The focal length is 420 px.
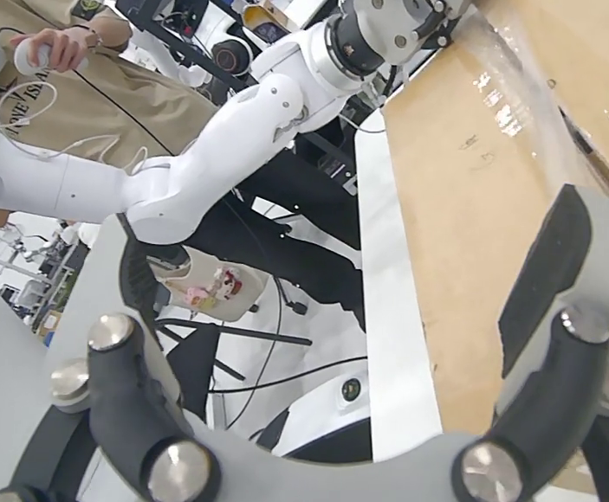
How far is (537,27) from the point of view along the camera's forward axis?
0.220 m

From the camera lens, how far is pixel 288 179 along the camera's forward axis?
1144mm

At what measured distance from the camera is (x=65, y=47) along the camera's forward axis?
744mm

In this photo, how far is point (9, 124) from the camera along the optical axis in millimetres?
845

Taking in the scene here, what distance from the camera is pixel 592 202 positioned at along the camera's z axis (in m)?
0.082

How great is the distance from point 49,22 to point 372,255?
83.3cm

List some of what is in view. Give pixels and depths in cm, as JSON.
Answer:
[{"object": "glossy tape", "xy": [514, 79], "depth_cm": 23.1}]

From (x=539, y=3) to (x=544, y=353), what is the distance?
0.858ft

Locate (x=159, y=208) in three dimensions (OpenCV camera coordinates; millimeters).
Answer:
(-191, -54, 578)

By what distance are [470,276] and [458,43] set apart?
198 mm

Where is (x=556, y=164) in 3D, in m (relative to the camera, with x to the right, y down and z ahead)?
(0.123, -0.039, 0.186)

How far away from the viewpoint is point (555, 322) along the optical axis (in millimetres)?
71

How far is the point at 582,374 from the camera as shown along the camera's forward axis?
6.6cm

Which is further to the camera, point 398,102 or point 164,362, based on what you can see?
point 398,102

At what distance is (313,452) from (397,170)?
0.733m

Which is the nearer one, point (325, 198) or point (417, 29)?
point (417, 29)

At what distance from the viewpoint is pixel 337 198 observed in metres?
1.223

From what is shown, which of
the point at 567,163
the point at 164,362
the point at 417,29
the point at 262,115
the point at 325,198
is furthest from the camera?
the point at 325,198
